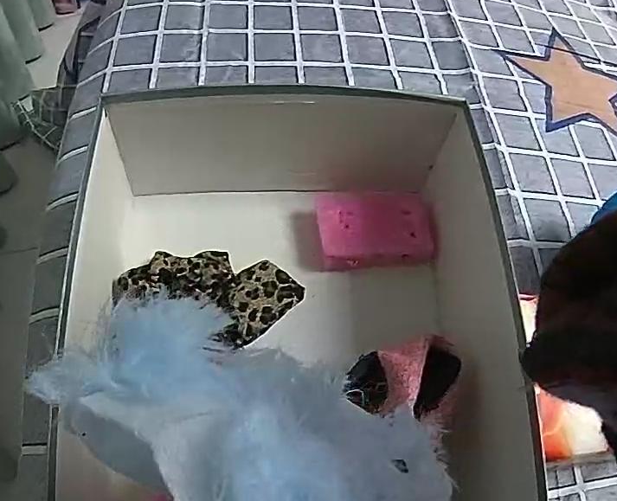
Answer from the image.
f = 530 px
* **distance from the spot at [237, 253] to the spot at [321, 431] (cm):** 24.6
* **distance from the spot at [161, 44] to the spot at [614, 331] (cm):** 41.7
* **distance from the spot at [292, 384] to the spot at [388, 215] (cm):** 24.7
